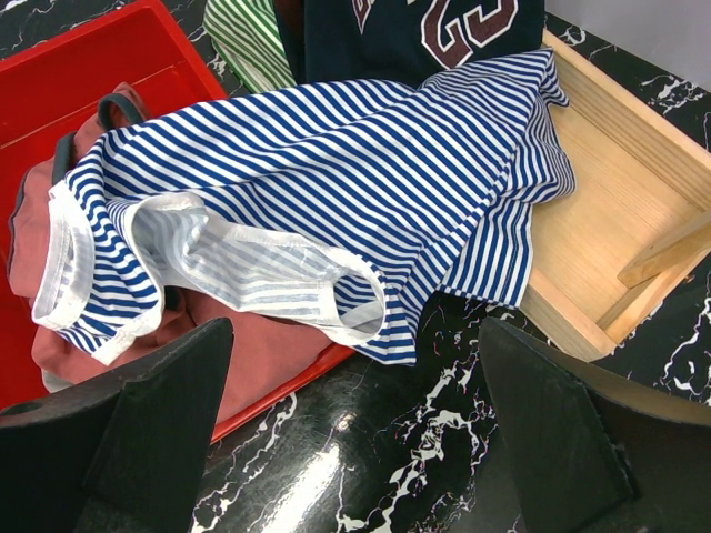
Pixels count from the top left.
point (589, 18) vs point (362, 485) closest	point (362, 485)
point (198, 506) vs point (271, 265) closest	point (271, 265)
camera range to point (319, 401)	39.7 centimeters
